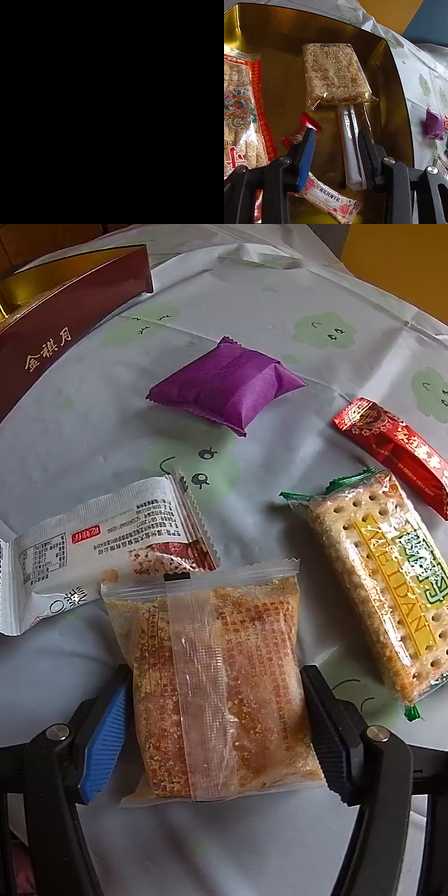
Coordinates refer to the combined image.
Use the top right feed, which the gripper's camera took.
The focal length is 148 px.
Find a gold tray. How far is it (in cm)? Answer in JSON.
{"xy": [280, 81], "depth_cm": 18.4}
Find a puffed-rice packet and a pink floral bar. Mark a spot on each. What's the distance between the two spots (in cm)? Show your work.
Puffed-rice packet: at (334, 72), depth ≈ 17.9 cm
Pink floral bar: at (327, 203), depth ≈ 10.9 cm
Difference across the image ≈ 12.9 cm
Depth difference = 17.9 - 10.9 = 7.0 cm
Total distance = sqrt(difference across the image^2 + depth difference^2) = sqrt(12.9^2 + 7.0^2) = 14.7 cm
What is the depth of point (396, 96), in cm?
18.2
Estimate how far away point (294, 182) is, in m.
0.063
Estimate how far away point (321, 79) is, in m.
0.169
